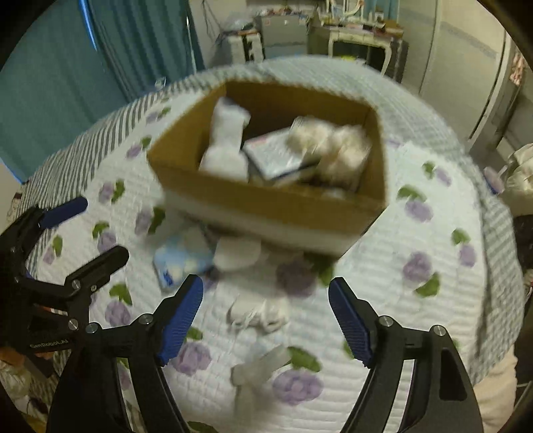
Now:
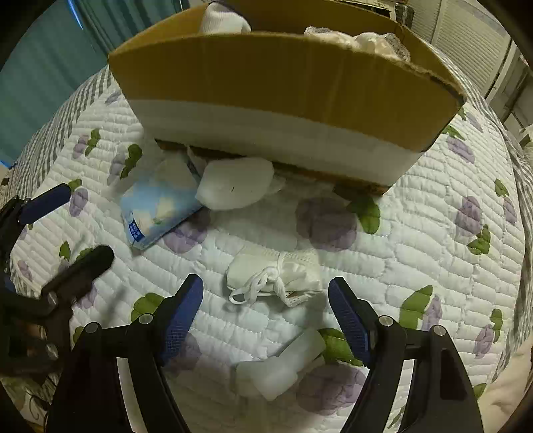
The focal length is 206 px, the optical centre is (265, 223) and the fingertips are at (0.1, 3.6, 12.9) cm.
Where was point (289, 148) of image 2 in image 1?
[272, 234]
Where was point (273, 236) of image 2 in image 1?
[260, 287]
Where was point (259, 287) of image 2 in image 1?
[249, 318]
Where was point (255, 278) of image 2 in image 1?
[248, 313]
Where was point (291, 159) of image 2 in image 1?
[273, 240]
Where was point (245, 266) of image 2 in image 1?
[242, 305]
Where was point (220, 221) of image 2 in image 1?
[226, 276]
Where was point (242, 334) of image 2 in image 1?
[239, 347]
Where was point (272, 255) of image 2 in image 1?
[259, 299]
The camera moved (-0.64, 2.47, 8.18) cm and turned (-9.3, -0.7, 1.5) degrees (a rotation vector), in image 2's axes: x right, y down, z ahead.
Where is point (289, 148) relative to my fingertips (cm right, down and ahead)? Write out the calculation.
In image 1: (272, 234)
Lens distortion: too large to triangulate
Depth ≈ 12.0 cm
Right of the camera ≈ 1.5 cm
Down from the camera ≈ -4.6 cm
Offset = (right, down, depth) - fingertips = (1.5, -4.6, 12.0) - (0.1, 3.6, 12.9) = (1.4, -8.2, -0.9) cm
If I closed now, would that point be between the fingertips? no
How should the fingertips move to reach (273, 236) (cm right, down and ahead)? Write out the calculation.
In image 1: (260, 287)
Lens distortion: too large to triangulate
Depth ≈ 14.4 cm
Right of the camera = (x - centre x) * depth / focal length = (273 - 265) * 14.4 / 206 = 0.6 cm
Down from the camera = (y - centre y) * depth / focal length = (236 - 223) * 14.4 / 206 = 0.9 cm
Offset = (right, down, depth) - fingertips = (0.6, 0.9, 14.4) - (0.1, 3.6, 12.9) = (0.5, -2.7, 1.5) cm
If I closed now, would that point be between the fingertips? no
